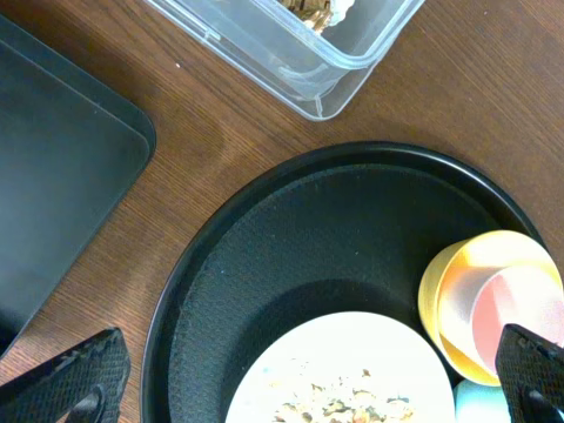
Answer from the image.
**Give the along-axis distance from the fingertip plane to the round black tray @ [319, 244]. (in mm) Answer in JSON.**
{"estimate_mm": 194}

**The shallow black tray @ [47, 141] within 600 millimetres of the fingers' ends? Answer in JSON.**
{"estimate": true}

